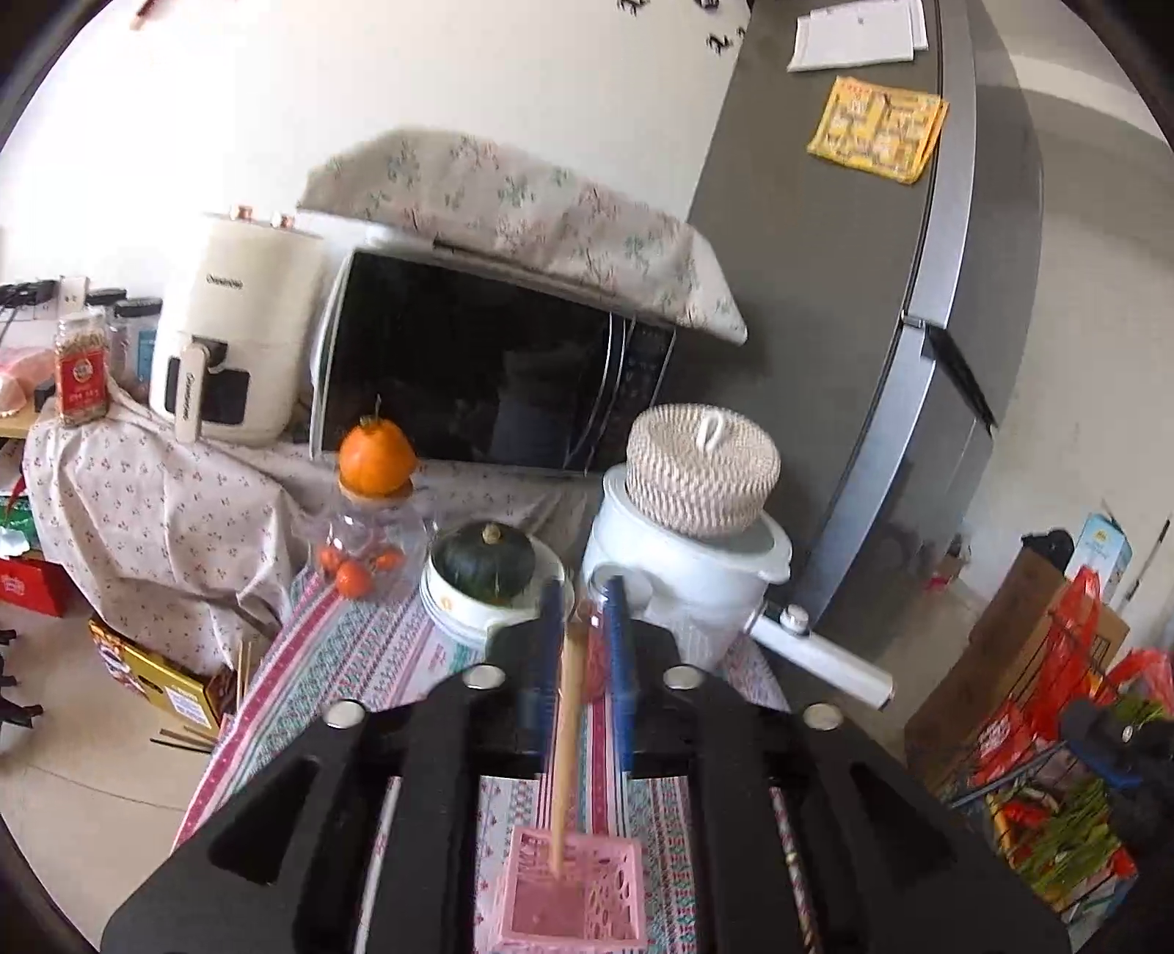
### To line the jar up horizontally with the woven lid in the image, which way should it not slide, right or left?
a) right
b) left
b) left

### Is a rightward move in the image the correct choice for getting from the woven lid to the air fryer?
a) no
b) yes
a) no

